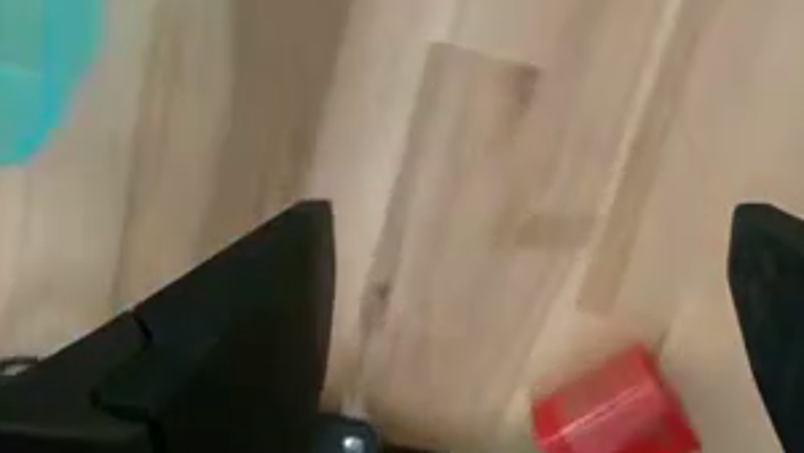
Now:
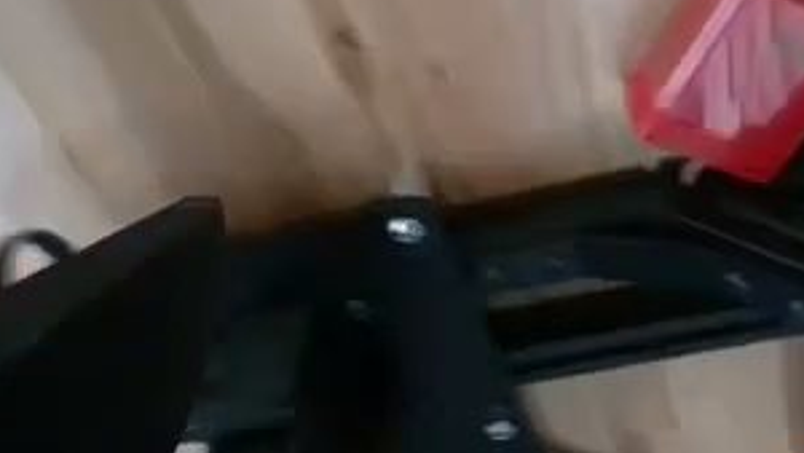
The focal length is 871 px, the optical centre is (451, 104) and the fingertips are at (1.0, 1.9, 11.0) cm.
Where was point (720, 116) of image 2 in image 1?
out of view
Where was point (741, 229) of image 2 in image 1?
out of view
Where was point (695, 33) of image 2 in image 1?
[609, 397]
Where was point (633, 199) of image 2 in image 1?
out of view
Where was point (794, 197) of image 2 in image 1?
out of view
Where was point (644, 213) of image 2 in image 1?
out of view
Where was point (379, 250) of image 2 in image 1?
out of view
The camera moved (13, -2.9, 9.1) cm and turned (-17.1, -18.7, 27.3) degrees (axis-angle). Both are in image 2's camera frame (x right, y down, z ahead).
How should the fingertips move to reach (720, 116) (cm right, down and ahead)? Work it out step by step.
In image 1: out of view, so can't triangulate
Depth by eye ~ 24.0 cm
Right of the camera = (x - centre x) * depth / focal length = (720 - 451) * 24.0 / 871 = 7.4 cm
Down from the camera = (y - centre y) * depth / focal length = (116 - 104) * 24.0 / 871 = 0.3 cm
Offset = (right, down, depth) - fingertips = (7.4, 0.3, 24.0) - (1.0, 1.9, 11.0) = (6.4, -1.6, 13.0) cm
Is that point where the fingertips would close? no
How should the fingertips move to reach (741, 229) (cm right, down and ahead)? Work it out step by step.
In image 1: out of view, so can't triangulate
Depth by eye ~ 25.3 cm
Right of the camera = (x - centre x) * depth / focal length = (741 - 451) * 25.3 / 871 = 8.4 cm
Down from the camera = (y - centre y) * depth / focal length = (229 - 104) * 25.3 / 871 = 3.6 cm
Offset = (right, down, depth) - fingertips = (8.4, 3.6, 25.3) - (1.0, 1.9, 11.0) = (7.4, 1.7, 14.3) cm
Is that point where the fingertips would close? no
